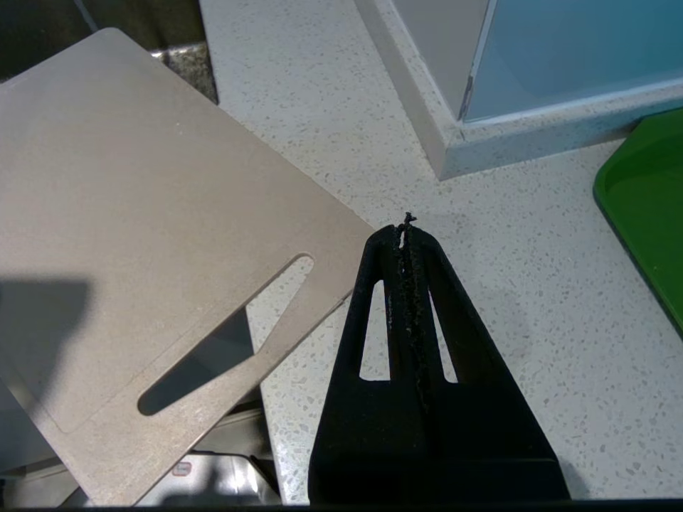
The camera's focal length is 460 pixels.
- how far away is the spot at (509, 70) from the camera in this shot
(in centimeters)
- 30.0 cm
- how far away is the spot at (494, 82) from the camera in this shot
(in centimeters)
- 30.6 cm
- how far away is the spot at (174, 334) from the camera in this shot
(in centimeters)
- 31.1 cm
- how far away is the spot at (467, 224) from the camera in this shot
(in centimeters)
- 34.8 cm
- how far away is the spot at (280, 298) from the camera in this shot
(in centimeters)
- 32.3 cm
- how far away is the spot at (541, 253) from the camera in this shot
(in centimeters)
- 33.5 cm
